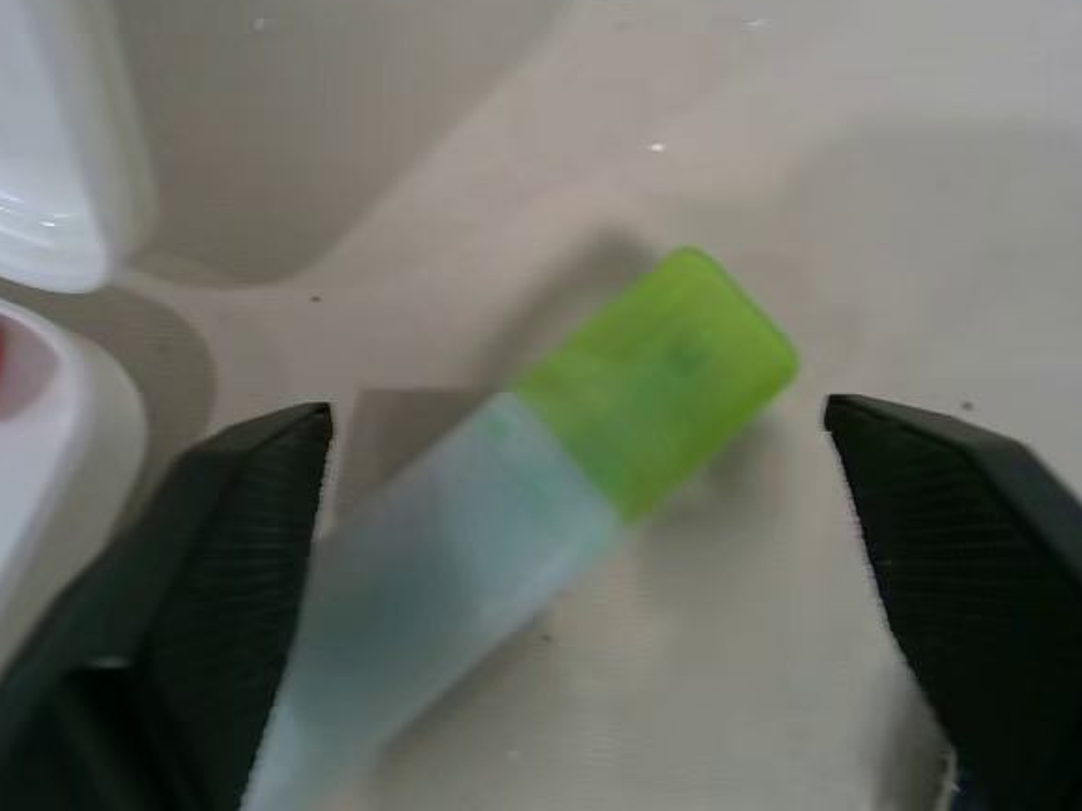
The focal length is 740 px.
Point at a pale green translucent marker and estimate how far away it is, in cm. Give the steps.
Location: (460, 550)
Edge pixels: (417, 462), (545, 604)
Apparent size = sqrt((545 - 417)^2 + (604 - 462)^2) = 191 px
Actual size: about 2.5 cm
Depth = focal length * actual size / apparent size = 740 * 2.5 / 191 = 9.7 cm
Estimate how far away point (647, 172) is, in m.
0.123
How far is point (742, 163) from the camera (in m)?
0.125
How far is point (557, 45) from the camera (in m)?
0.128
